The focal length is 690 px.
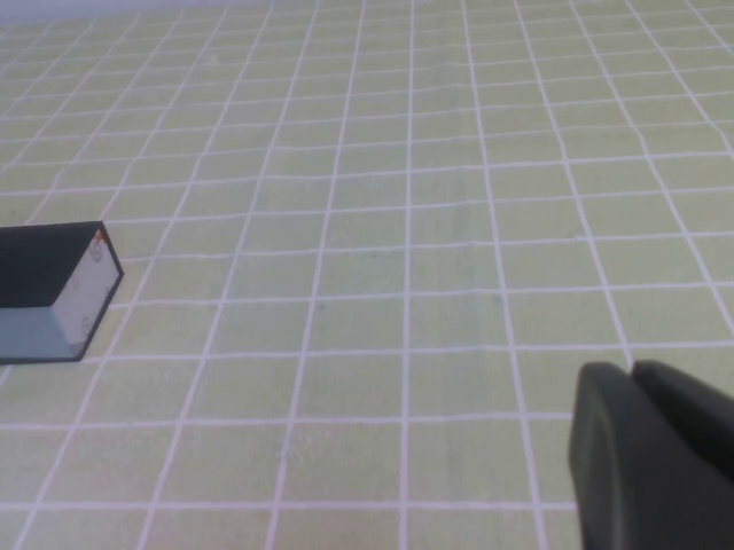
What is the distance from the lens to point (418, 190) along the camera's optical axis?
0.457 metres

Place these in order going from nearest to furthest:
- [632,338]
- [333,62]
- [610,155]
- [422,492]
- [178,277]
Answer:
[422,492] < [632,338] < [178,277] < [610,155] < [333,62]

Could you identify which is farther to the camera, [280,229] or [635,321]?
[280,229]

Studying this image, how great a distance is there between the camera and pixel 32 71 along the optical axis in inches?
27.13

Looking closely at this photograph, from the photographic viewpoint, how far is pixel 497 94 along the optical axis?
1.823 feet

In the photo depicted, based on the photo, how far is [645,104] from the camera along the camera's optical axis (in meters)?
0.516

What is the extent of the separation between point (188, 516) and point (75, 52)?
1.948 ft

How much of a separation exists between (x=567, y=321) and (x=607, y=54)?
34.3 centimetres

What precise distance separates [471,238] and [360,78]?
0.257 meters

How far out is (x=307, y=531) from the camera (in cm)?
27.2

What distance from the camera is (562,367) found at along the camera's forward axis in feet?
1.065

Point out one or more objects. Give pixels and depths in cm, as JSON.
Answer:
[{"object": "case", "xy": [59, 291], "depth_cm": 34.6}]

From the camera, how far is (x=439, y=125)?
1.724 feet

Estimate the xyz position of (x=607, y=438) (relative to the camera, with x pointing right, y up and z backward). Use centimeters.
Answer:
(3.3, -2.0, -9.6)

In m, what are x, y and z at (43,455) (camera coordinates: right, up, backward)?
(-0.144, -0.074, -0.314)

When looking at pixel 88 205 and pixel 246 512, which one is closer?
pixel 246 512

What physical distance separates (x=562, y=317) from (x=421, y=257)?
90mm

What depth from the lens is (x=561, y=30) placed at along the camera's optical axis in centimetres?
64.4
